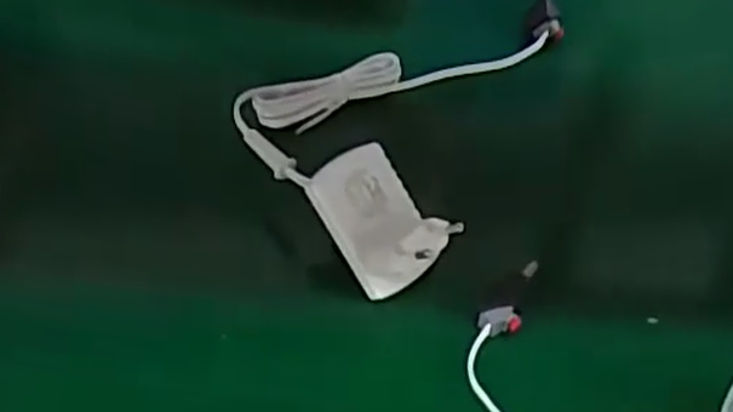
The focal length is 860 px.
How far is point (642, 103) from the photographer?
3.265 feet

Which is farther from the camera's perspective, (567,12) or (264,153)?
(567,12)

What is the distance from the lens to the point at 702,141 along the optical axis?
0.953 meters

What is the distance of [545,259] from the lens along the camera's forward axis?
106.4 centimetres

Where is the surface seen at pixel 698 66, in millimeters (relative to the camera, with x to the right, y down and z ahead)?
(368, -155, 948)

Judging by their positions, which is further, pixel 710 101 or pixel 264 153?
pixel 710 101

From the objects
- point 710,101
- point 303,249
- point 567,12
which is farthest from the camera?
point 567,12

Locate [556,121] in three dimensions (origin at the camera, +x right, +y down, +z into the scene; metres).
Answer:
(0.236, -0.104, 1.066)

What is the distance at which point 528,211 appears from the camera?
1.087 meters

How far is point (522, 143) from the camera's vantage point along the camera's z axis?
1091 mm

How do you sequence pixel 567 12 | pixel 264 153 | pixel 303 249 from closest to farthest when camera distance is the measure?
pixel 264 153 < pixel 303 249 < pixel 567 12

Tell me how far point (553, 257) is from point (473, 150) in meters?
0.174

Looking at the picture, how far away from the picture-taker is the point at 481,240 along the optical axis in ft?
3.624

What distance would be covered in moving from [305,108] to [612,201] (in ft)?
2.230

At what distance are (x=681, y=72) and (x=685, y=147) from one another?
0.084m

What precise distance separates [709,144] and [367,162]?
697 mm

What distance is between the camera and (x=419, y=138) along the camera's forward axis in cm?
114.3

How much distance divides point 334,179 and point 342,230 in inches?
0.91

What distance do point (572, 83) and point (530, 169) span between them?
0.119 metres

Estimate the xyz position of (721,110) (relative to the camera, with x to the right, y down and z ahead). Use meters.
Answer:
(0.389, -0.104, 0.936)

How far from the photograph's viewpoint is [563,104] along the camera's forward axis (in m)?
1.058

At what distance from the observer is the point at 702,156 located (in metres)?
0.954

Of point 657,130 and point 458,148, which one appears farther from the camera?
point 458,148
